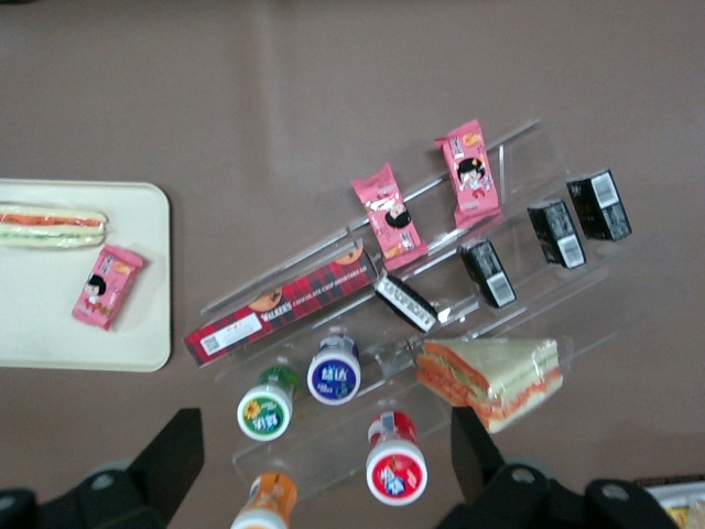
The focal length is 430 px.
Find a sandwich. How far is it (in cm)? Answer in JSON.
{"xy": [500, 377], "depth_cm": 35.1}
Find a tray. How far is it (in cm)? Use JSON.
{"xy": [42, 281], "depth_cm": 60.0}
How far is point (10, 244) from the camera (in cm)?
59.3
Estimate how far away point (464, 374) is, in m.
0.37
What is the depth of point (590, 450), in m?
0.61
